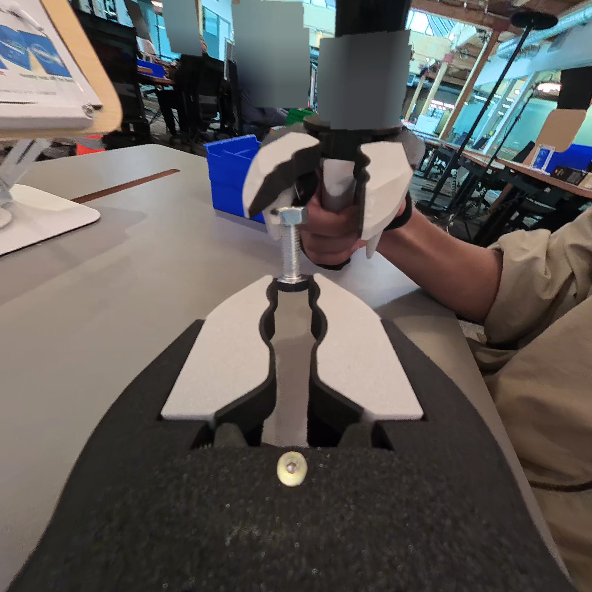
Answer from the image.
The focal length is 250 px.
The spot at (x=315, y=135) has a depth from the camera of 18 cm.
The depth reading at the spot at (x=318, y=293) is 11 cm.
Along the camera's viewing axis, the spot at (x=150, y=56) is 300 cm out.
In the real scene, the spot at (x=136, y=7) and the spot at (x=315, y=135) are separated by 435 cm, point to point.
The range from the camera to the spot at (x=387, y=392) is 7 cm.
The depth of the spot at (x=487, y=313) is 35 cm.
